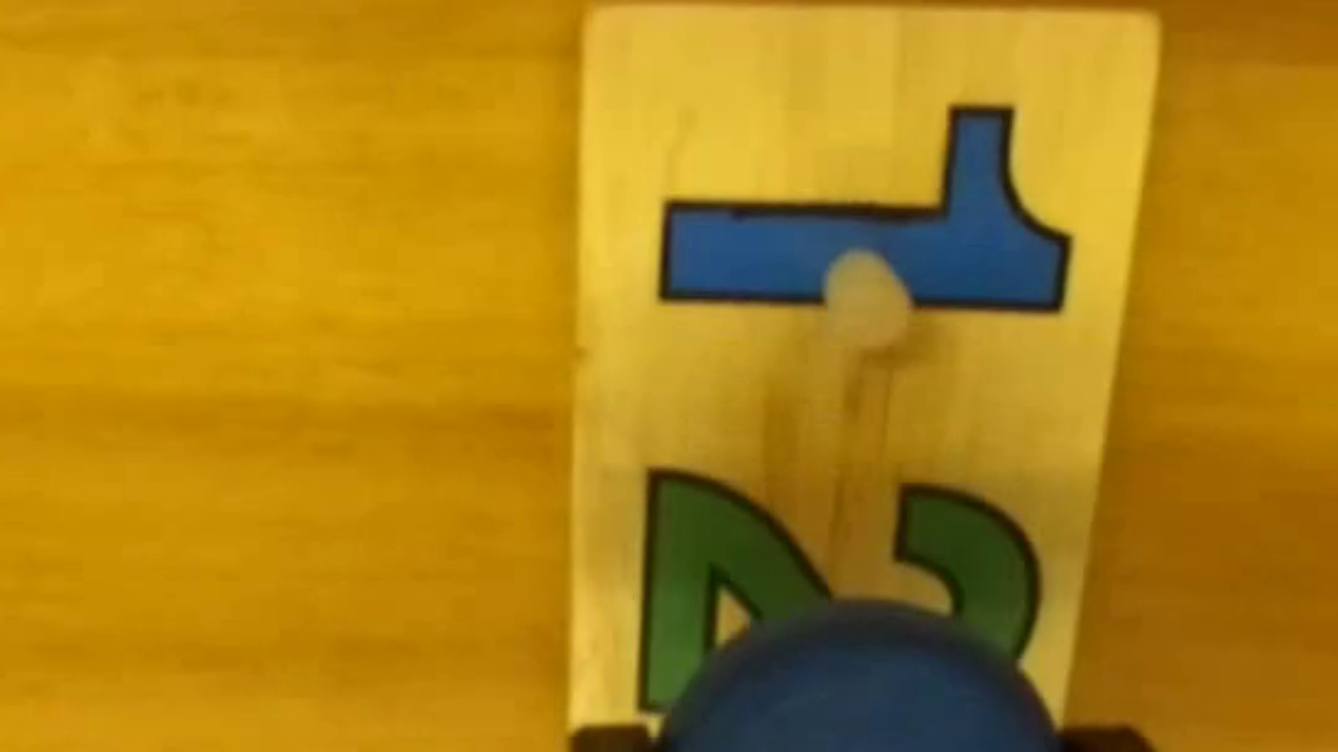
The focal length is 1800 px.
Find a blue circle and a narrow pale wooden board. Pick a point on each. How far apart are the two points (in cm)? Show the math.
Blue circle: at (854, 696), depth ≈ 16.0 cm
Narrow pale wooden board: at (755, 104), depth ≈ 17.6 cm
Offset across the image ≈ 5.8 cm
Depth offset = 17.6 − 16.0 = 1.6 cm
Total distance = √(offset across the image² + depth offset²) = √(5.8² + 1.6²) = 6.0 cm
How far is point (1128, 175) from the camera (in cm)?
17.7
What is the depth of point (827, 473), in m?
0.19
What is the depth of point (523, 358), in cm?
18.9
